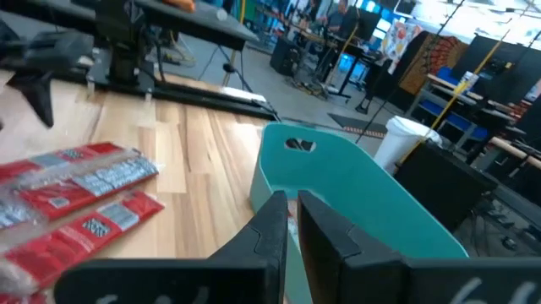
From fingertips to the basket at (355, 186), what's the distance? In cm, please. Tell me briefly.

Around 36.6 centimeters, I'd say.

